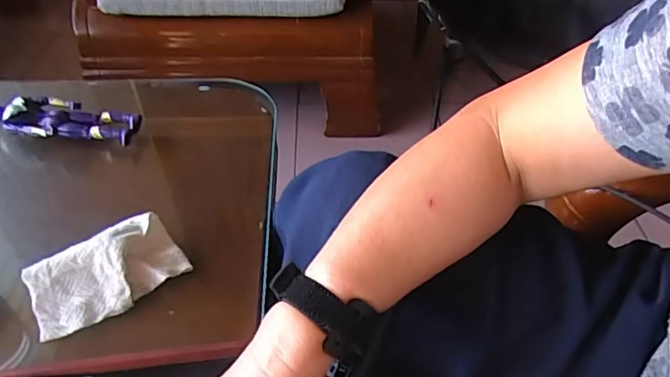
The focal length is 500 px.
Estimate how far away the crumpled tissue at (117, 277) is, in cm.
44.9
